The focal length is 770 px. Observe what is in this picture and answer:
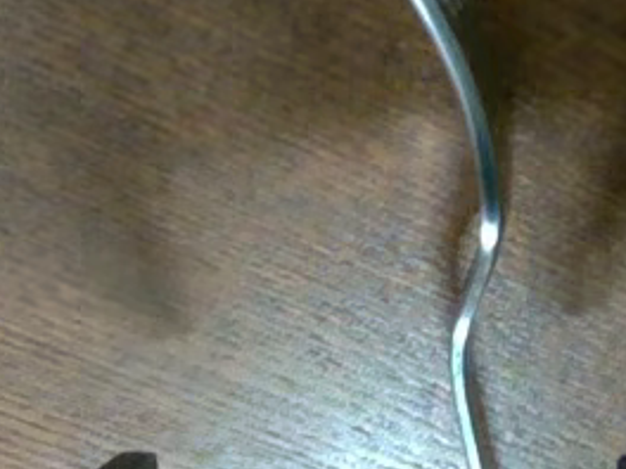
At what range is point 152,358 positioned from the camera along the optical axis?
0.117 m

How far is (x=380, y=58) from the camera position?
0.335ft

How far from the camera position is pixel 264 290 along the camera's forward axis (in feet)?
0.372

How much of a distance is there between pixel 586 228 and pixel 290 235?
4.3cm

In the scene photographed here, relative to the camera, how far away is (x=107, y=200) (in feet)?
0.361

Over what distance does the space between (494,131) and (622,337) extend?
0.038 m

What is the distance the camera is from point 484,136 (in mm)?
104

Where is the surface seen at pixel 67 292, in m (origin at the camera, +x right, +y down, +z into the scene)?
(-0.035, 0.008, 0.115)

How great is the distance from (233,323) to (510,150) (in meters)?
0.047

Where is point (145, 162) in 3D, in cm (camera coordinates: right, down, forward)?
(-2.3, -1.0, 10.8)

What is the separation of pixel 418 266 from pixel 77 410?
0.056 meters

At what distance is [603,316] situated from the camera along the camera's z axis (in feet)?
0.369

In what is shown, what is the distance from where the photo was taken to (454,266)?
11.1 cm

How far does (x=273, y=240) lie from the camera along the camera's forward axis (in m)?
0.111

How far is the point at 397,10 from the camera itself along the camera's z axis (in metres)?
0.100

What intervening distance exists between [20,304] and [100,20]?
43 mm

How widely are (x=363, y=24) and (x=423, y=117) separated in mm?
15

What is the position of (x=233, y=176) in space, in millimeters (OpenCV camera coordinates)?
(-11, -8, 108)
